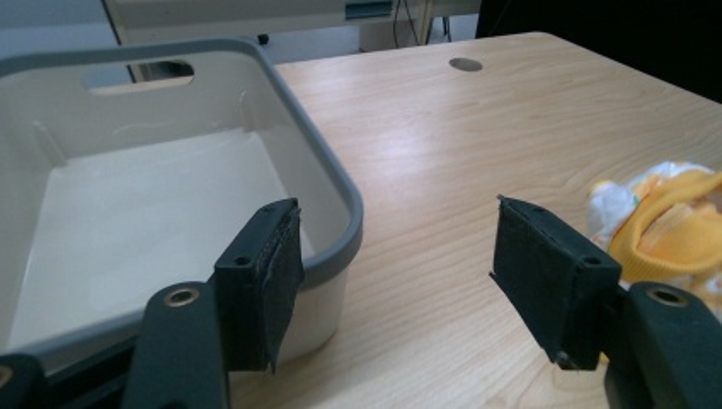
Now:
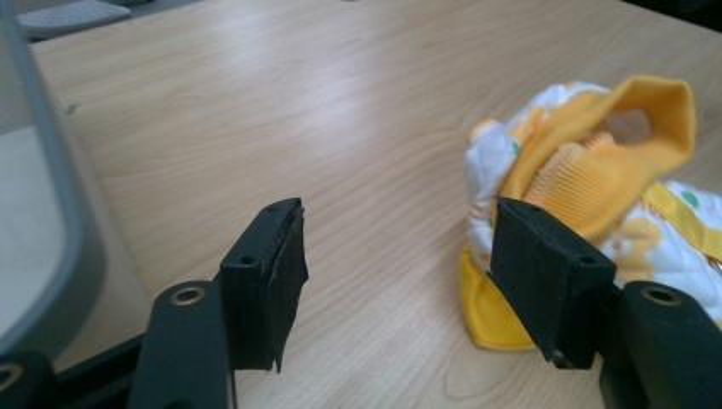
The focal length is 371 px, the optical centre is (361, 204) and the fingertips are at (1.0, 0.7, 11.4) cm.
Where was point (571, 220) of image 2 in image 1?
[681, 258]
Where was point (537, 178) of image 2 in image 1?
[654, 224]
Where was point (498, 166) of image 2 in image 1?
[619, 212]
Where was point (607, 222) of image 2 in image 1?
[711, 264]
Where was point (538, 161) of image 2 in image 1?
[656, 212]
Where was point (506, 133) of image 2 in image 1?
[628, 189]
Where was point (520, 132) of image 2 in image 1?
[639, 190]
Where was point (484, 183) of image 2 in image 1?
[606, 223]
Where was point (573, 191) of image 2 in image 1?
[684, 237]
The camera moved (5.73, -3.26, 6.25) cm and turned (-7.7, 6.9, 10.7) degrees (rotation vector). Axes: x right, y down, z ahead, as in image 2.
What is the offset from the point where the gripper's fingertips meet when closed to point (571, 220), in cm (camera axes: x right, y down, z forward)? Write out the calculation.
Match in image 1: (681, 258)
Lens distortion: small
With the camera's turn undone = (681, 258) rotated by (7.7, -6.9, -10.7) degrees = (610, 155)
Shift in y = 155 − 220 = -65 px
Pixels from centre = 155 − 204 = -49 px
Depth = (focal length × move down − pixels from centre × move ahead) / shift = (371 × (-3.26) − (-49) × 6.25) / (-65) = (-1209.46 − (-306.25)) / (-65) = -903.21 / (-65) = 13.9 cm
Right of the camera = (x − centre x) × depth / focal length = (571 − 361) × 13.9 / 371 = 7.9 cm
Down from the camera = (y − centre y) × depth / focal length = (220 − 204) × 13.9 / 371 = 0.6 cm
From the fingertips = (right, down, depth) − fingertips = (7.9, 0.6, 13.9) − (1.0, 0.7, 11.4) = (6.9, -0.1, 2.5) cm
Between the fingers? no
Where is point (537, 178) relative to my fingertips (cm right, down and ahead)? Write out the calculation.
Match in image 1: (654, 224)
Lens distortion: small
With the camera's turn undone = (654, 224) rotated by (7.7, -6.9, -10.7) degrees = (585, 128)
Shift in y = 128 − 178 = -50 px
Pixels from centre = 128 − 204 = -76 px
Depth = (focal length × move down − pixels from centre × move ahead) / shift = (371 × (-3.26) − (-76) × 6.25) / (-50) = (-1209.46 − (-475)) / (-50) = -734.46 / (-50) = 14.7 cm
Right of the camera = (x − centre x) × depth / focal length = (537 − 361) × 14.7 / 371 = 7.0 cm
Down from the camera = (y − centre y) × depth / focal length = (178 − 204) × 14.7 / 371 = -1.0 cm
From the fingertips = (right, down, depth) − fingertips = (7.0, -1.0, 14.7) − (1.0, 0.7, 11.4) = (6.0, -1.7, 3.3) cm
Between the fingers? no
